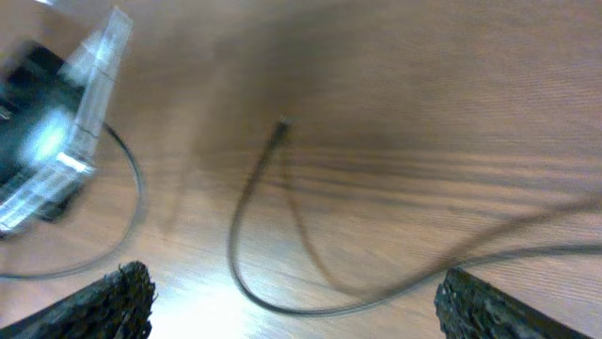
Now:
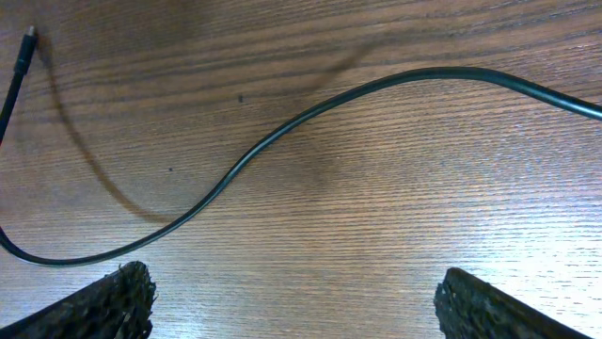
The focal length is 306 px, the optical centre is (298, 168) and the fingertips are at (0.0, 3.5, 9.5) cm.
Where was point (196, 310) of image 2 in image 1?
out of view
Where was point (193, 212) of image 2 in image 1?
[386, 299]
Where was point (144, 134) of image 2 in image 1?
[352, 216]
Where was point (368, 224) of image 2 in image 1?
out of view
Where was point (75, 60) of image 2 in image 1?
[309, 145]
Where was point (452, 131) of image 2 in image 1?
out of view
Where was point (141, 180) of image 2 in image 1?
[340, 253]
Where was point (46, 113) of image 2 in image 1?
[276, 178]
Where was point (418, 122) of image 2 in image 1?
out of view
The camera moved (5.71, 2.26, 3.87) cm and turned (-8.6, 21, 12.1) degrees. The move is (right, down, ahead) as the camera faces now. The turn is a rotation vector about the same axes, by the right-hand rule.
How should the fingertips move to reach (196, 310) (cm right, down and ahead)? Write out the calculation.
In image 1: out of view, so can't triangulate
Depth ≈ 19.7 cm
Right of the camera = (x - centre x) × depth / focal length = (196 - 298) × 19.7 / 306 = -6.6 cm
Down from the camera = (y - centre y) × depth / focal length = (310 - 168) × 19.7 / 306 = 9.1 cm
From the fingertips = (right, down, depth) - fingertips = (-6.6, 9.1, 19.7) - (0.0, 3.5, 9.5) = (-6.6, 5.6, 10.2) cm
Between the fingers? no
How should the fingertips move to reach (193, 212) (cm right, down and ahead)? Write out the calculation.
In image 1: (386, 299)
Lens distortion: small
Corrected for the turn = (386, 299) rotated by (8.6, -21, -12.1) degrees = (289, 235)
Shift in x = 289 - 193 = 96 px
Pixels from centre = 289 - 298 = -9 px
Depth = (focal length × move right - pixels from centre × move ahead) / shift = (306 × 5.71 - (-9) × 3.87) / 96 = (1747.26 - (-34.83)) / 96 = 1782.09 / 96 = 18.6 cm
Right of the camera = (x - centre x) × depth / focal length = (193 - 298) × 18.6 / 306 = -6.4 cm
Down from the camera = (y - centre y) × depth / focal length = (212 - 168) × 18.6 / 306 = 2.7 cm
From the fingertips = (right, down, depth) - fingertips = (-6.4, 2.7, 18.6) - (0.0, 3.5, 9.5) = (-6.4, -0.8, 9.1) cm
Between the fingers? no
